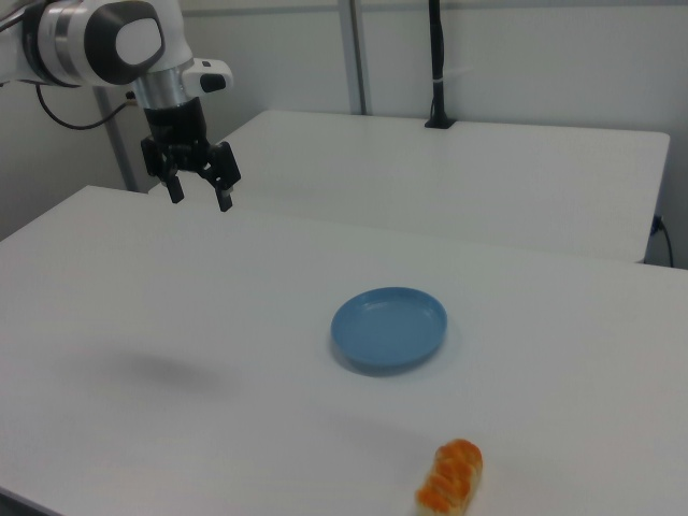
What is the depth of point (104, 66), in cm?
73.3
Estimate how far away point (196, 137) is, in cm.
89.4
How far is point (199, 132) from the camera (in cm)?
89.6
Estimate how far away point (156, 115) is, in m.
0.87
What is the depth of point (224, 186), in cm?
92.8
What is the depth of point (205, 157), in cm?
91.3
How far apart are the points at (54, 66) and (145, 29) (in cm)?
11.3
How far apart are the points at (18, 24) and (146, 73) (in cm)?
15.0
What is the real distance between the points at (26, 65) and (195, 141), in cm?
22.4
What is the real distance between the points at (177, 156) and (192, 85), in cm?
11.8
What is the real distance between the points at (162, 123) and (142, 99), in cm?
3.9
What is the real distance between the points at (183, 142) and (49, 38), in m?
0.21
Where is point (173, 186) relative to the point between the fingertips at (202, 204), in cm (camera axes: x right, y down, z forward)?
-4.4, -2.8, 0.2
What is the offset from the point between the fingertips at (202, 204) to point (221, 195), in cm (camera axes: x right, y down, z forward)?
3.7, -1.1, -4.2
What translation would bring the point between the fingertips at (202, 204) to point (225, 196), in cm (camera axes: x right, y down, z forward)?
4.2, -0.9, -4.4
